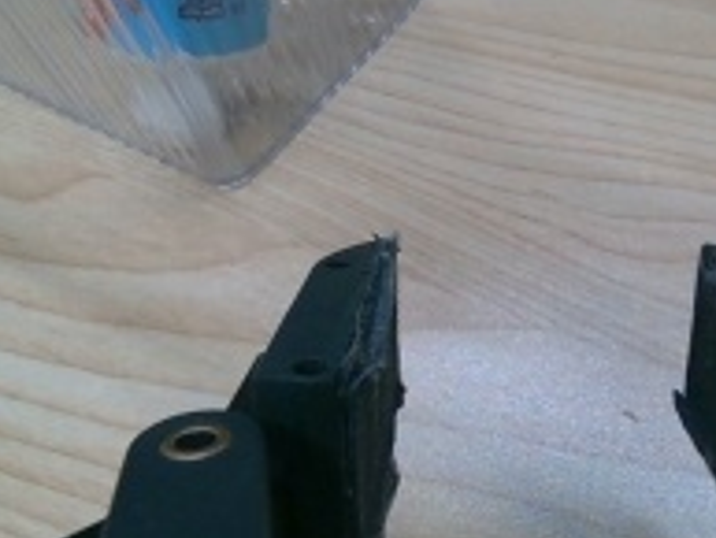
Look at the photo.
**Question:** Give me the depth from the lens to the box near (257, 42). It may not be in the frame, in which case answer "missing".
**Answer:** The box near (257, 42) lies at roughly 16.8 centimeters from the camera.

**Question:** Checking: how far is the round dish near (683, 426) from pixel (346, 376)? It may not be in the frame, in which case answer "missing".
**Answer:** missing

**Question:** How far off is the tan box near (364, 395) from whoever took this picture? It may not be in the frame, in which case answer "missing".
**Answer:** missing

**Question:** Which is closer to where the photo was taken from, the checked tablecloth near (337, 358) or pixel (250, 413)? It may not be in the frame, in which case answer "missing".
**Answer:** missing

